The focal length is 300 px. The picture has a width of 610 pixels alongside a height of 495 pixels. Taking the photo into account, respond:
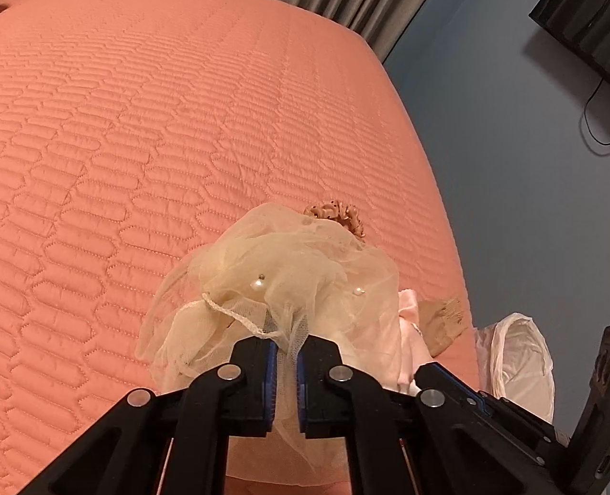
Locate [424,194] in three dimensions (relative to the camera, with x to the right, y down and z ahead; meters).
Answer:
(0.192, -0.084, 0.440)

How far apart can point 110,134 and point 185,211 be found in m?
0.14

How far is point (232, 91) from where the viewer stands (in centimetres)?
36.6

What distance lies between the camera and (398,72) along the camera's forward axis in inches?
55.55

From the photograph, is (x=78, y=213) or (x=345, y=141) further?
(x=345, y=141)

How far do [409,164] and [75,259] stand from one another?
0.48 meters

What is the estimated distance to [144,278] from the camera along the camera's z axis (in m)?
0.21

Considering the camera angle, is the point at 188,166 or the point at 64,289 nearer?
the point at 64,289

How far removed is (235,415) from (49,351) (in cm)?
19.0

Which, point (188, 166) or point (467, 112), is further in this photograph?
point (467, 112)

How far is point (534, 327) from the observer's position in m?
0.40

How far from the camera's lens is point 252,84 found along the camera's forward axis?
39.6cm

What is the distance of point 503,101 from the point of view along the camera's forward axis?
80.9 cm

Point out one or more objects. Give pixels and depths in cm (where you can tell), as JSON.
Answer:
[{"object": "pink quilted bed", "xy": [91, 143], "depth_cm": 23.8}, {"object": "cream tulle veil", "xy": [278, 282]}]

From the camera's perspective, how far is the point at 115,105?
0.27m

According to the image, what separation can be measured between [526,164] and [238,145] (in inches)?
35.72

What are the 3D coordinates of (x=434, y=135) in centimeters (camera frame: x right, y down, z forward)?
(59.8, -50.3, 118.6)

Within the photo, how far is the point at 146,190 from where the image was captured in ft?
0.80
